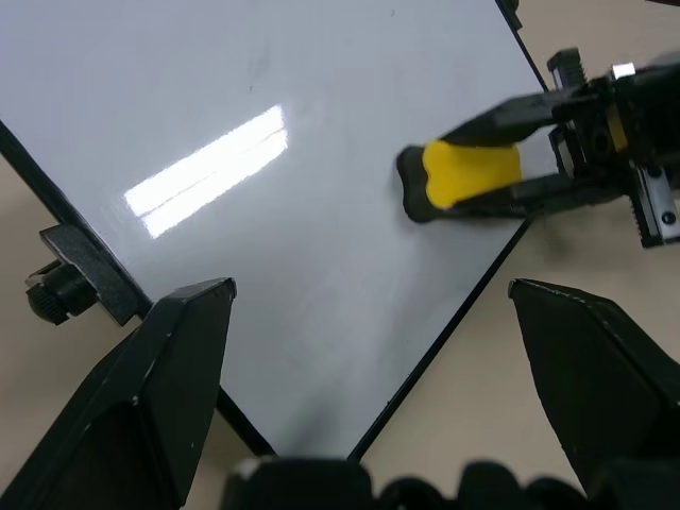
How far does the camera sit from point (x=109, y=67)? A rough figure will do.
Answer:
Approximately 0.13 meters.
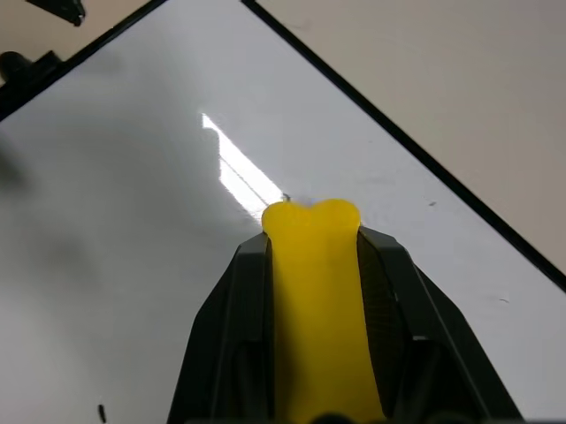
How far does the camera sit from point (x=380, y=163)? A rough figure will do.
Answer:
Approximately 0.12 meters.
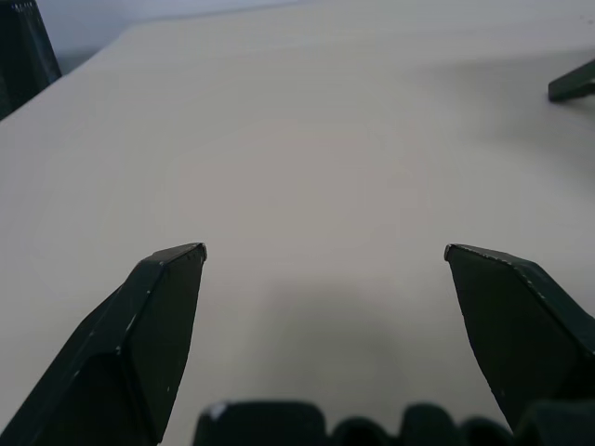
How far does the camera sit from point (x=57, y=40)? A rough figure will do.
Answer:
Approximately 0.61 meters.
